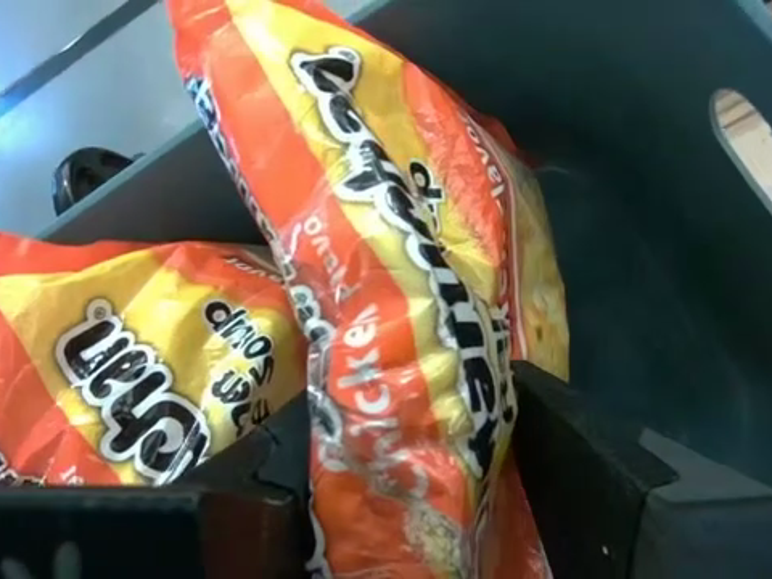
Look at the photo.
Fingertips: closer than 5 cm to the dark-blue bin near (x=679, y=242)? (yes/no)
No.
